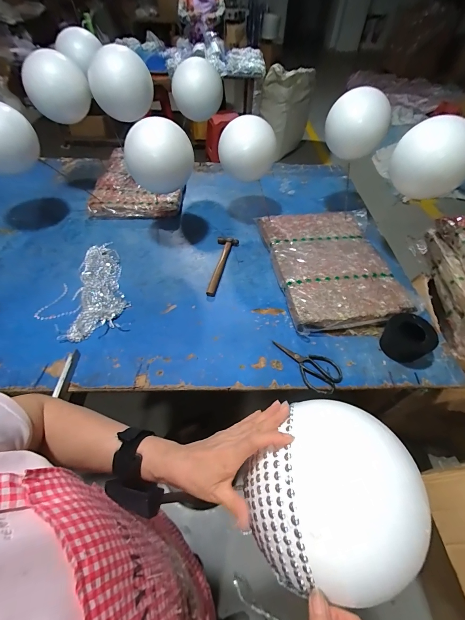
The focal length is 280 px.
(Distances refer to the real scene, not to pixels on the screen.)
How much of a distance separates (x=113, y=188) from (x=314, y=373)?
112.3cm

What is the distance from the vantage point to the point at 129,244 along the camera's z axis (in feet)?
3.611

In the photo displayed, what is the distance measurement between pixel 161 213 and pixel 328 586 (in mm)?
1161

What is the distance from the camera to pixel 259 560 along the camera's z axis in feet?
3.384

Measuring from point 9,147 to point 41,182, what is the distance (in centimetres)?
38.3

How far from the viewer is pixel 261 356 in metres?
0.748

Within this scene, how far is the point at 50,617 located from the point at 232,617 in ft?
3.788

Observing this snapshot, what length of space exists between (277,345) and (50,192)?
1.426 m

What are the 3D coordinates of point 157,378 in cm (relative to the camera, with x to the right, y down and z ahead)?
(-18.6, 17.0, 70.1)

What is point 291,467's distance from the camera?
0.282m

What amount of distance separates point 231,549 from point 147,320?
3.027ft

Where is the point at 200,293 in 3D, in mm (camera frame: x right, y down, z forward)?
(-100, -53, 895)

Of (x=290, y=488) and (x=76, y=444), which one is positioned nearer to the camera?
(x=290, y=488)

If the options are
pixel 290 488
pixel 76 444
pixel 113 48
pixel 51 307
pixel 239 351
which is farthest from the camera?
pixel 113 48

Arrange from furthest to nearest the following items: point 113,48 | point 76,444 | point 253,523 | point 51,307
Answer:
1. point 113,48
2. point 51,307
3. point 76,444
4. point 253,523

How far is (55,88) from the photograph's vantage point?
109.3cm

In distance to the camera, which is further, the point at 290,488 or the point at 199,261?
the point at 199,261

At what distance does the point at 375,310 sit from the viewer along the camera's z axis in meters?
0.793

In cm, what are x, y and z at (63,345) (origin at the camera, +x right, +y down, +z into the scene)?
(-45.6, 9.6, 76.8)

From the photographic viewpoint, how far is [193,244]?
1.052 metres

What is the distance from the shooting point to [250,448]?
11.80 inches

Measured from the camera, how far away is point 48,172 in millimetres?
1383

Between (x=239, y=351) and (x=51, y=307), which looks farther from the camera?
(x=51, y=307)
